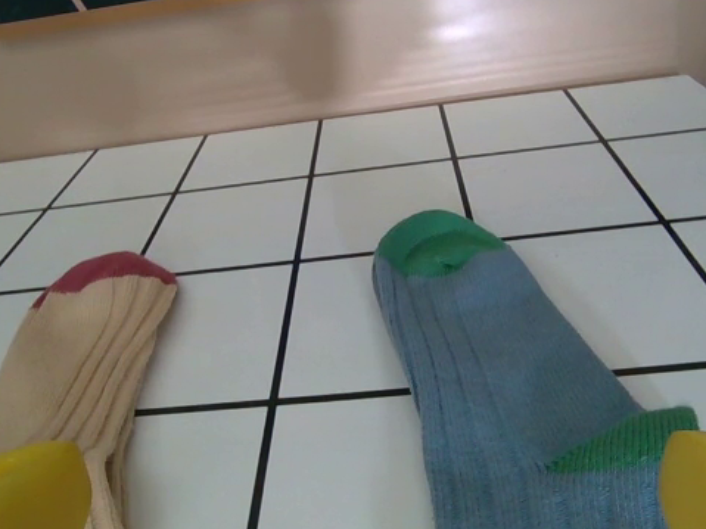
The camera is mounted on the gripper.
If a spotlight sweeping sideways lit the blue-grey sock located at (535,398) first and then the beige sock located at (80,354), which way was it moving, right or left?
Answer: left
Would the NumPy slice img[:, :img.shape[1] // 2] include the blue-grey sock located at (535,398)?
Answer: no
